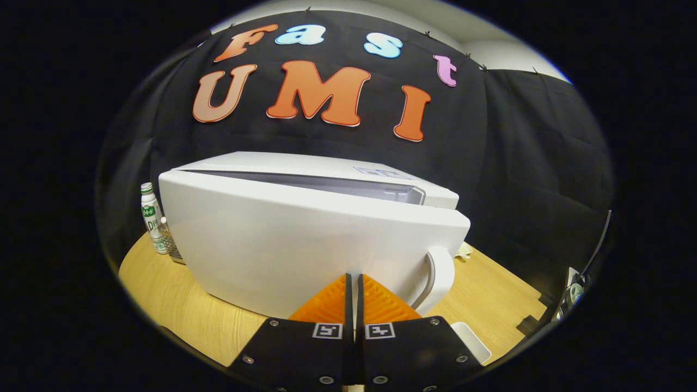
Camera-to-microwave door at (304, 245) range? about 0.134 m
Estimate the distance from the camera to the surface at (365, 212). about 0.127 m
how far away is the microwave door at (304, 245) from the surface at (365, 212) about 0.057 m
For this image, determine the depth of the surface at (297, 148). about 0.572 m
Any idea how far the surface at (307, 318) is from the surface at (428, 123)? about 0.828 m
